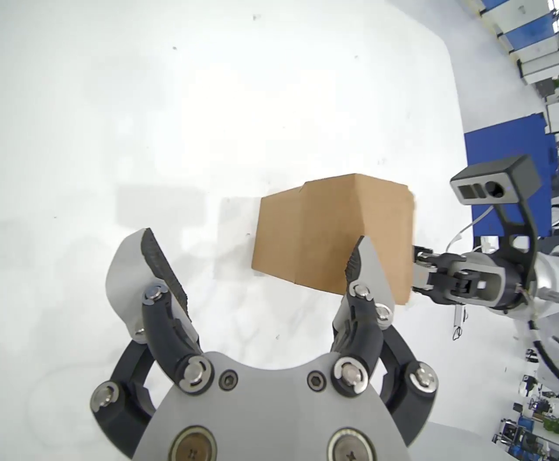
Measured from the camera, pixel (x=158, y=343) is 6.2 cm away.
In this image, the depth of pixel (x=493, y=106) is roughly 275.2 cm.
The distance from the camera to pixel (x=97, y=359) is 15.0 cm.
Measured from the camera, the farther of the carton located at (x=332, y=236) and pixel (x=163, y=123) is pixel (x=163, y=123).
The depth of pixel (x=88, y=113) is 15.2 cm.
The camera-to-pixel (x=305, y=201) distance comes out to 15.1 cm.
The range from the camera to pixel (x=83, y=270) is 14.9 cm.
